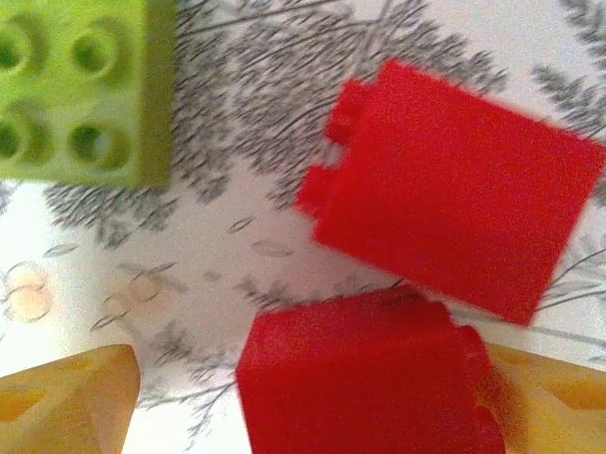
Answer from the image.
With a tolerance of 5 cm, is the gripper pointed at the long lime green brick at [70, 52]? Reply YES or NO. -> NO
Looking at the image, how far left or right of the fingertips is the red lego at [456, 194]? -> right by 2.4 cm
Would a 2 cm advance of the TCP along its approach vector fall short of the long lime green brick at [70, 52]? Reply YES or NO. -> NO
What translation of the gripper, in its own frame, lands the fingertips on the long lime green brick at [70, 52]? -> left by 4.2 cm, up by 6.9 cm and forward by 0.8 cm
